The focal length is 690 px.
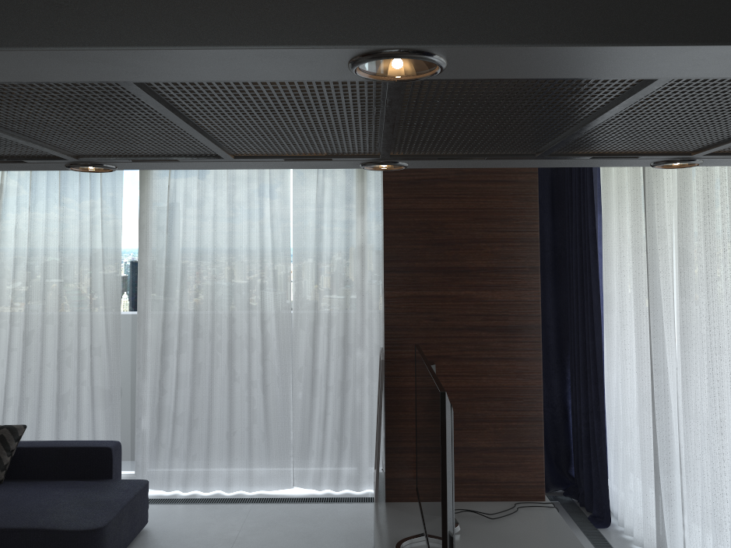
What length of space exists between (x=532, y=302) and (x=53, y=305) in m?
3.69

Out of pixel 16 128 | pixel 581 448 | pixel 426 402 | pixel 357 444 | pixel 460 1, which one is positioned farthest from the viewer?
pixel 357 444

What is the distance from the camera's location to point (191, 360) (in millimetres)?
5198

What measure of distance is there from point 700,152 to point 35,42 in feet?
2.00

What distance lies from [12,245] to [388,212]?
11.0ft

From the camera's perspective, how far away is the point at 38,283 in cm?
527

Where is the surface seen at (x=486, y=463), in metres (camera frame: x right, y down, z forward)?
(0.61, 0.94, 3.51)

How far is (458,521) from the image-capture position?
316 centimetres

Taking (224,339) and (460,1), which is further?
(224,339)

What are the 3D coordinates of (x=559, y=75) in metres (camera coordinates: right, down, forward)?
(0.11, -0.11, 0.39)

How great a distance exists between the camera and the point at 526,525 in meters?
3.20

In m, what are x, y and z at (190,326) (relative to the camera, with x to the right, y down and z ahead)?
(-1.32, 0.39, 5.24)

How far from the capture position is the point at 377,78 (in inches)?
15.1

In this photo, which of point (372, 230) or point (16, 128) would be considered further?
point (372, 230)

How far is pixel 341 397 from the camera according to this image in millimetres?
5172

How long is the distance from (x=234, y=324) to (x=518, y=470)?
247 centimetres

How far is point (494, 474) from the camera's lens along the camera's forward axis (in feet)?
11.5

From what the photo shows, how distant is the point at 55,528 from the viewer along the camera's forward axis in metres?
3.79

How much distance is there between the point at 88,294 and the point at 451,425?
388 cm

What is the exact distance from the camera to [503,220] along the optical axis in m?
3.48

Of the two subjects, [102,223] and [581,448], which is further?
[102,223]

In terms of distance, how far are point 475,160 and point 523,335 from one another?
2885 mm

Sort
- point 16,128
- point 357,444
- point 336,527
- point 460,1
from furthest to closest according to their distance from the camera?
point 357,444
point 336,527
point 16,128
point 460,1
